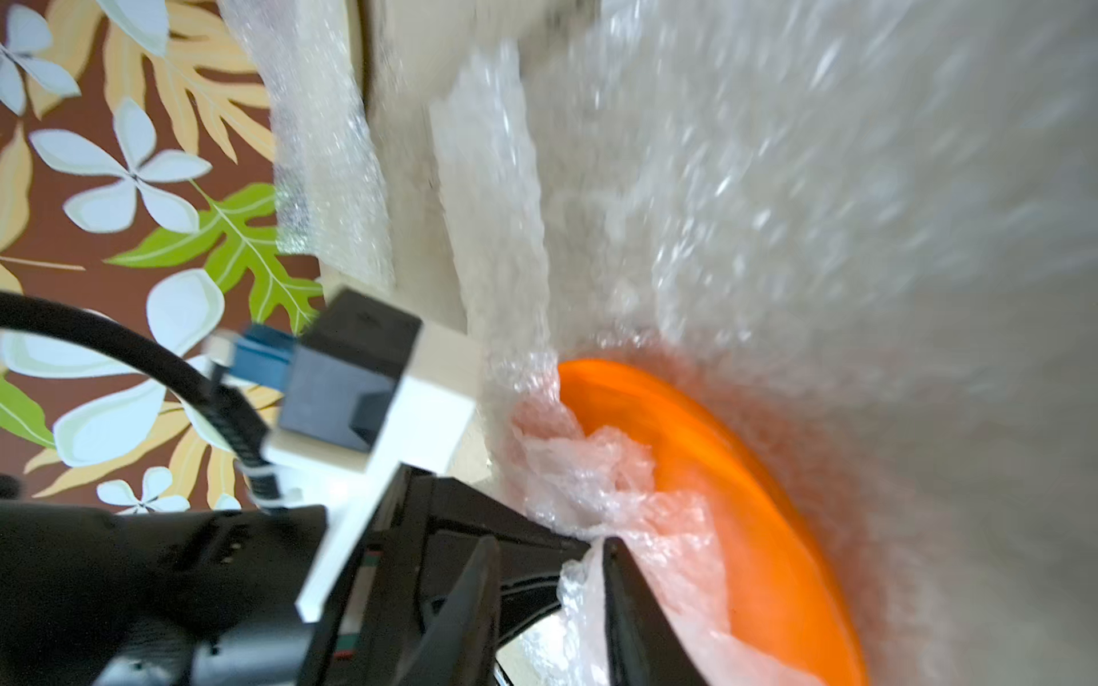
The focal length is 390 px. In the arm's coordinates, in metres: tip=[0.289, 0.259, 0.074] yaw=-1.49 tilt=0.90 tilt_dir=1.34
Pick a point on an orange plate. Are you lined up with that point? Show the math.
Orange plate: at (787, 608)
Spot straight below the gripper: (678, 476)
Offset right in the picture ≈ 0.036 m
Offset up in the picture ≈ -0.021 m
Picture right, in the arm's axes = (cos(yaw), sin(yaw)) = (cos(-1.49), sin(-1.49)) = (0.081, -0.997)
Picture up, in the arm's axes = (-sin(yaw), cos(yaw)) = (0.997, 0.081)
Move = offset right · picture right + offset up · picture up = 0.036 · (0.081, -0.997) + (-0.021) · (0.997, 0.081) = (-0.018, -0.038) m
Target = tip + move = (0.289, 0.259) + (-0.018, -0.038) = (0.271, 0.221) m
Distance to move = √((-0.018)² + (-0.038)²) = 0.042 m
Lined up (within 0.02 m)? 0.042 ≥ 0.02, so no
